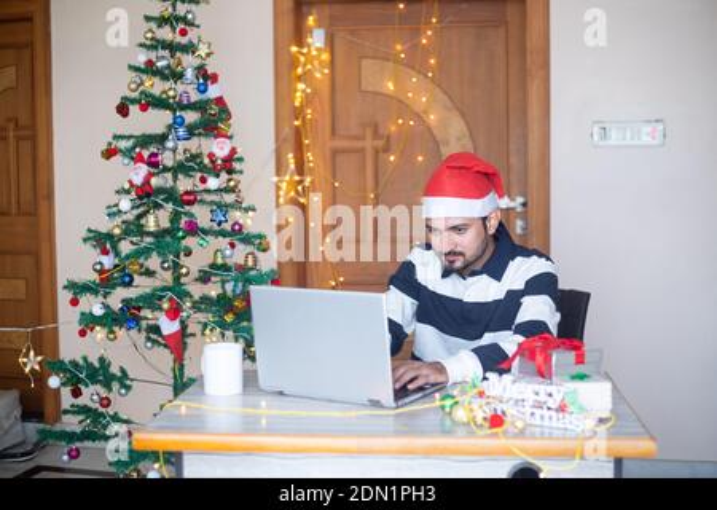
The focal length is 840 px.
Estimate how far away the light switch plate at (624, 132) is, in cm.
364.8
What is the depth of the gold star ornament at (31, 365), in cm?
289.8
